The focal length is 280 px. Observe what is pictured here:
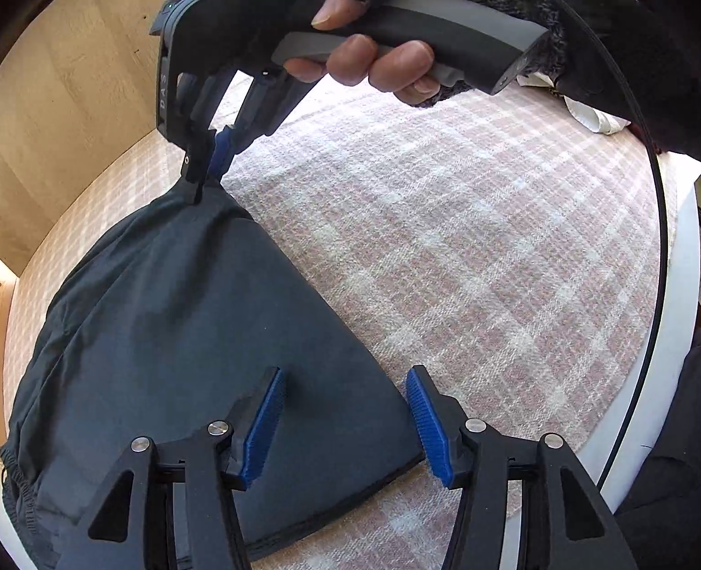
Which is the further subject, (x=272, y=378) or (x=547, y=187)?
(x=547, y=187)

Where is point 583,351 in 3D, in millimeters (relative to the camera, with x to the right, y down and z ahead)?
(137, 37, 119)

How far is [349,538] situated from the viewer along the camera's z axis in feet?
0.304

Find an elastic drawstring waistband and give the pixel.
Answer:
(22, 489)

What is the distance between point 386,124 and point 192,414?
26.6 centimetres

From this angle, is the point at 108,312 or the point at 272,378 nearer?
the point at 272,378

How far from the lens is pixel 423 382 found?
102mm

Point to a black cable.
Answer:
(663, 245)

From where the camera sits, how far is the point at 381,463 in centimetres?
10.5

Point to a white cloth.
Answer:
(595, 116)

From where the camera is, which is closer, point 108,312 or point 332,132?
point 108,312

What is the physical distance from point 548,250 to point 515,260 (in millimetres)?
31

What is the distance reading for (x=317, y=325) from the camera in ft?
0.455

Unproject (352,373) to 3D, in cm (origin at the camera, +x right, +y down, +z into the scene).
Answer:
(0.1, 4.1, 12.5)

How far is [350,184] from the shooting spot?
191mm

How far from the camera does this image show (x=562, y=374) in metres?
0.116

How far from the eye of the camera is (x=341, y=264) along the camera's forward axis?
0.161m

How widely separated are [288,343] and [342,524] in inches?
3.83

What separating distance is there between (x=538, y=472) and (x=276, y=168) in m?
0.245

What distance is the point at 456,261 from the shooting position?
0.504 ft
